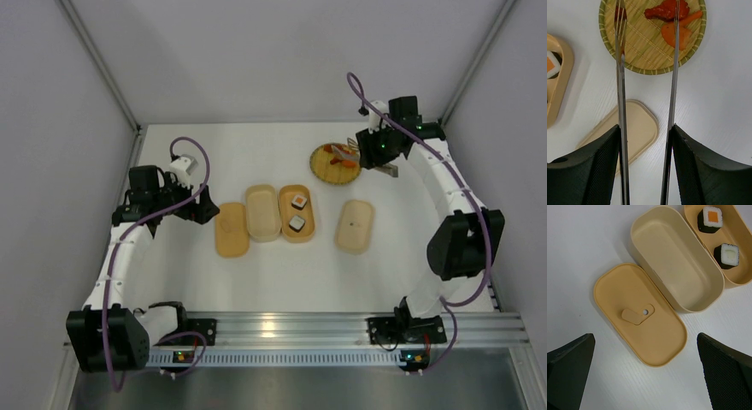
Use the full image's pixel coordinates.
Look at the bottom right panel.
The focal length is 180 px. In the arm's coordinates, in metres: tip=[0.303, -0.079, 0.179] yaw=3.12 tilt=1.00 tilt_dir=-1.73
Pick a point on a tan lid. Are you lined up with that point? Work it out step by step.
Tan lid: at (639, 314)
Where the gripper would land if lowered straight down: (625, 337)
Offset right in the image: about 0.024 m
Offset up in the image: about 0.038 m
Image right, in the arm's axes = (cos(yaw), sin(yaw)) = (cos(3.12), sin(3.12)) = (-1.000, 0.022)
Image up, in the arm's axes = (-sin(yaw), cos(yaw)) = (-0.022, -1.000)
Move = offset right * image right + offset up * image up = 0.024 * (-1.000, 0.022) + 0.038 * (-0.022, -1.000) = (-0.025, -0.037) m
Target = tip + move = (0.303, -0.079) + (-0.025, -0.037) = (0.278, -0.116) m
Distance to move = sqrt((-0.025)^2 + (-0.037)^2) = 0.045 m
Lined up (within 0.02 m)? 0.045 >= 0.02, so no
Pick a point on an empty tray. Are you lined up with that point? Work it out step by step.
Empty tray: at (677, 264)
Where the gripper would land if lowered straight down: (625, 337)
Offset right in the image: about 0.095 m
Offset up in the image: about 0.135 m
Image right, in the arm's axes = (cos(yaw), sin(yaw)) = (cos(3.12), sin(3.12)) = (-1.000, 0.022)
Image up, in the arm's axes = (-sin(yaw), cos(yaw)) = (-0.022, -1.000)
Move = offset right * image right + offset up * image up = 0.095 * (-1.000, 0.022) + 0.135 * (-0.022, -1.000) = (-0.098, -0.133) m
Target = tip + move = (0.303, -0.079) + (-0.098, -0.133) = (0.205, -0.212) m
Distance to move = sqrt((-0.098)^2 + (-0.133)^2) = 0.165 m
Lined up (within 0.02 m)? 0.165 >= 0.02, so no
